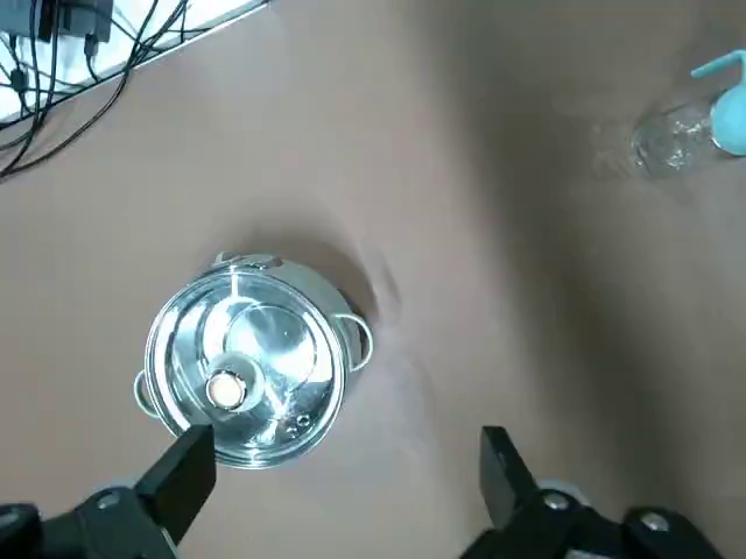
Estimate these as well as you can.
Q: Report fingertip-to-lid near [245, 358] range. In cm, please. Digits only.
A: 38.3
